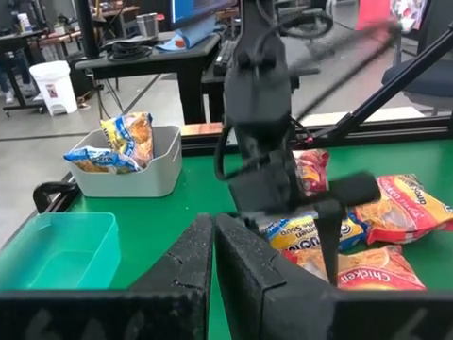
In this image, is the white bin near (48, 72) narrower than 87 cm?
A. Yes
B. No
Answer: A.
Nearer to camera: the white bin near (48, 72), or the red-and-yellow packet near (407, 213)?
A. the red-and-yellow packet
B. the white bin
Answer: A.
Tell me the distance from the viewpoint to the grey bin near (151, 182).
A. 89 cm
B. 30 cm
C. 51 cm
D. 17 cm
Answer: C.
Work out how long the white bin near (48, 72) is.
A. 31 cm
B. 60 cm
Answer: B.
